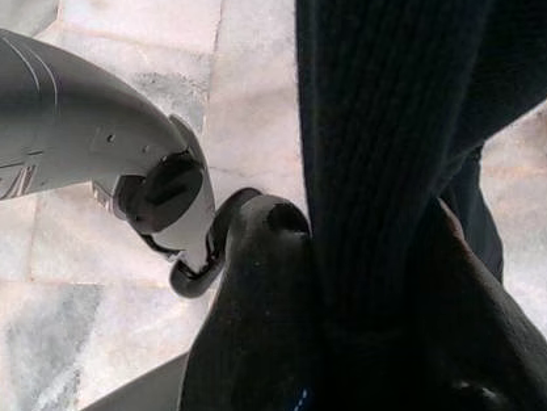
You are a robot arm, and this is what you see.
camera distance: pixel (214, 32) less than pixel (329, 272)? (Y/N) N
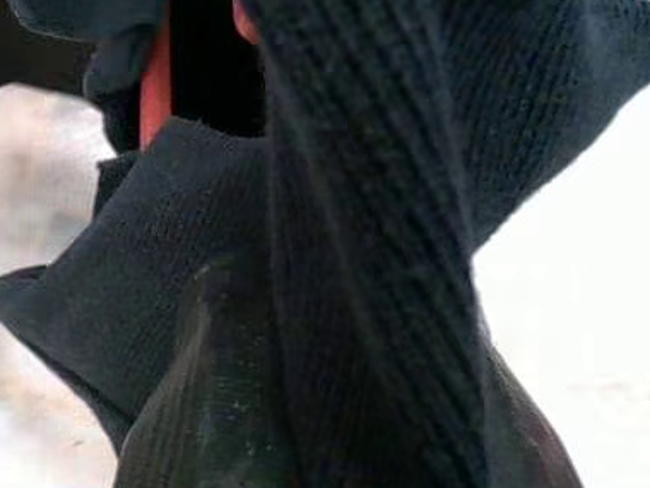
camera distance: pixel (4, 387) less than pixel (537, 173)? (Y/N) N
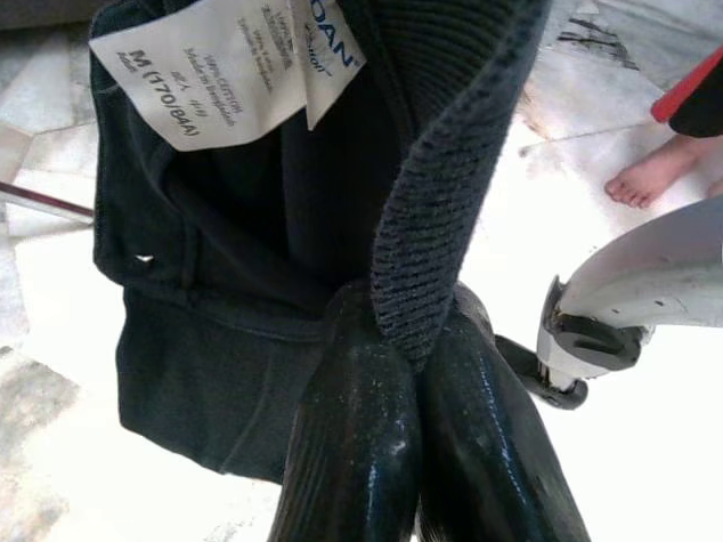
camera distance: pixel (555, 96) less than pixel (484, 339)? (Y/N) N
